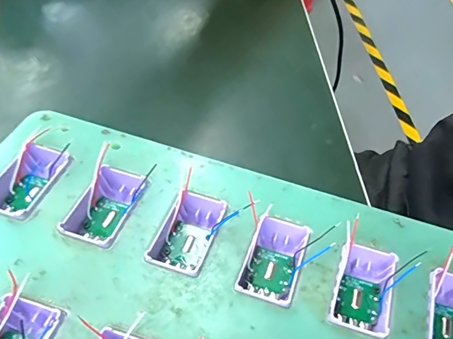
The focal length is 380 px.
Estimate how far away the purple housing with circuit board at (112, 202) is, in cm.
14.2
